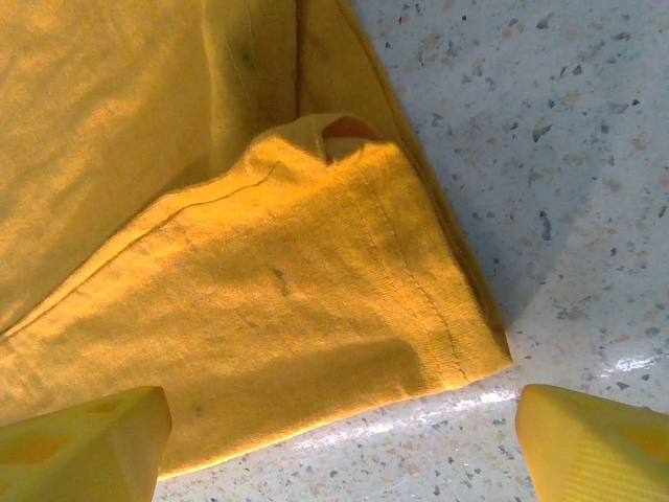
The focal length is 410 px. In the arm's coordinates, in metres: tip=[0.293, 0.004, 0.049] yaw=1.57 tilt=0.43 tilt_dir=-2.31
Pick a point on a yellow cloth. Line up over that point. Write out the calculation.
Yellow cloth: pixel (300, 288)
Going straight down, the gripper lands at: (378, 348)
Gap right in the image ~ -0.025 m
Gap up in the image ~ 0.018 m
Image right, in the arm's axes = (cos(yaw), sin(yaw)) = (cos(1.57), sin(1.57)) = (0.001, 1.000)
Image up, in the arm's axes = (-sin(yaw), cos(yaw)) = (-1.000, 0.001)
Move = gap right * image right + gap up * image up = -0.025 * (0.001, 1.000) + 0.018 * (-1.000, 0.001) = (-0.018, -0.025) m
Goal = tip + move = (0.293, 0.004) + (-0.018, -0.025) = (0.275, -0.021) m
Distance to move = sqrt((-0.018)**2 + (-0.025)**2) = 0.031 m
Lined up before moving (within 0.02 m)? 0.031 >= 0.02, so no
